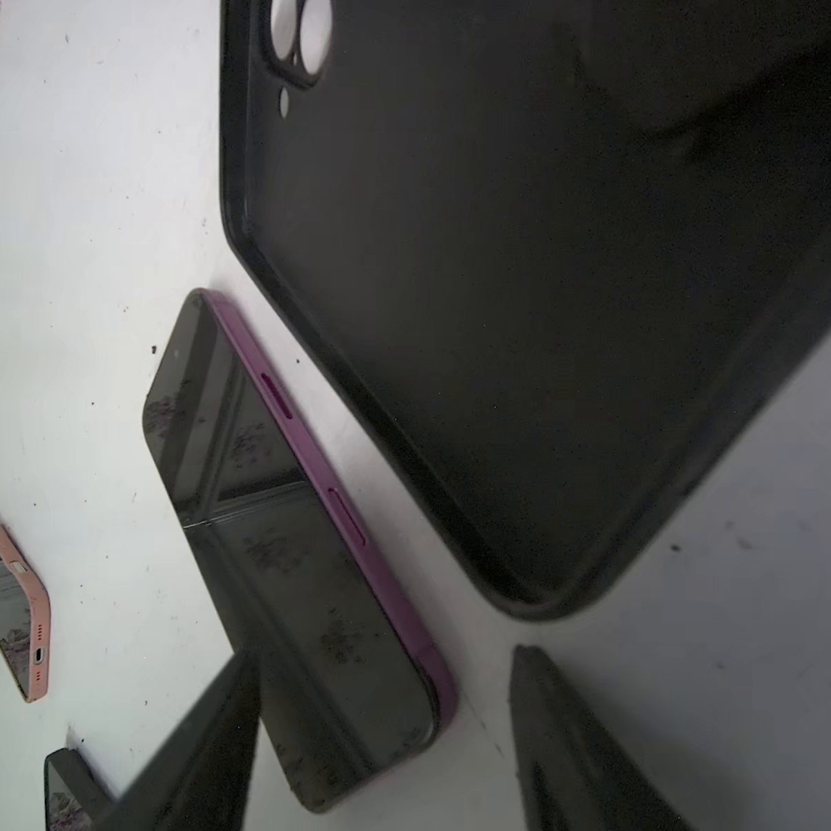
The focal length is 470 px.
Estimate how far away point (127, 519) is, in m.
0.228
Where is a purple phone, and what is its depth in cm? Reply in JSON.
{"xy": [311, 604], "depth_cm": 13.4}
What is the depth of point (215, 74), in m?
0.171
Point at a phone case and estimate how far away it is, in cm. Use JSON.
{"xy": [418, 645], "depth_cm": 11.2}
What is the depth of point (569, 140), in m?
0.071
